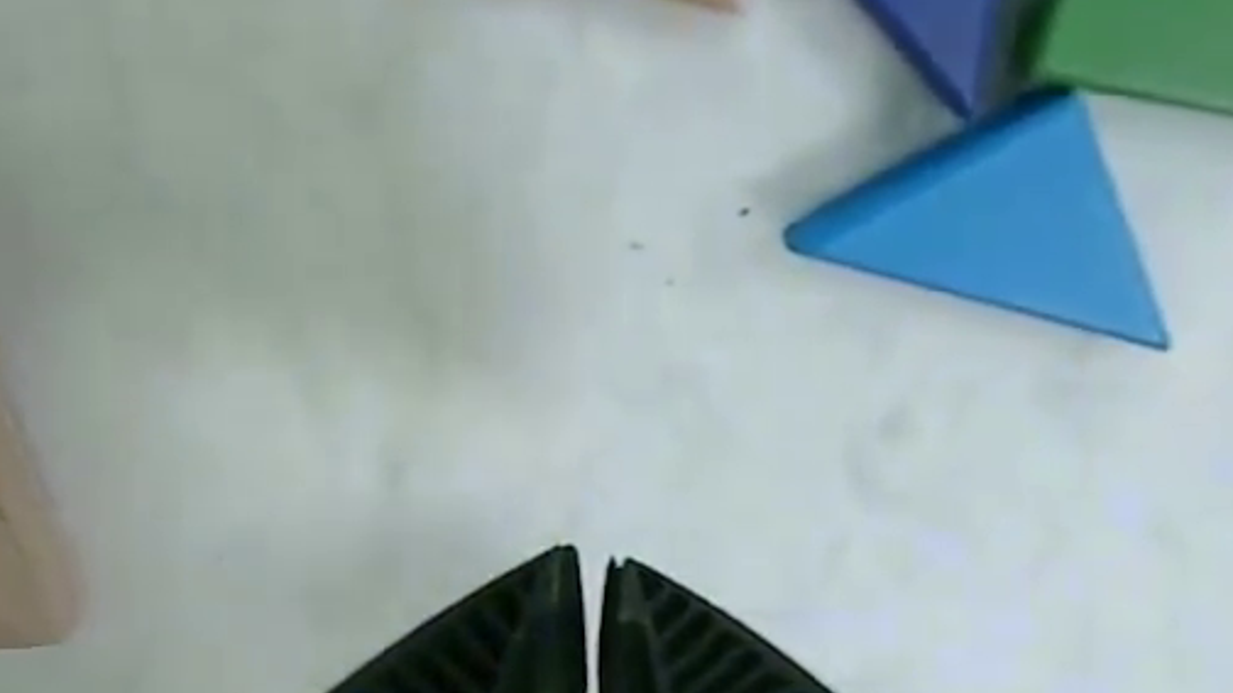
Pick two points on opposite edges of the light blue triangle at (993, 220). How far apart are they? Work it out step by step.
Real span ≈ 2.3 cm
Opposite edges: (973, 298), (1026, 97)
Span in pixels = √((1026 − 973)² + (298 − 97)²) = 208 px
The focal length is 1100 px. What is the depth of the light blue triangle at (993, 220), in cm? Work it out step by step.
Distance = focal length × real span / span in pixels = 1100 × 2.3 / 208 = 12.2 cm
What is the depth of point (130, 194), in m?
0.135
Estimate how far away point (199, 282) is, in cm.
14.0
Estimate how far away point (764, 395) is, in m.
0.145
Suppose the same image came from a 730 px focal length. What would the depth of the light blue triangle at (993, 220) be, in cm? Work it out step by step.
Distance = focal length × real span / span in pixels = 730 × 2.3 / 208 = 8.1 cm
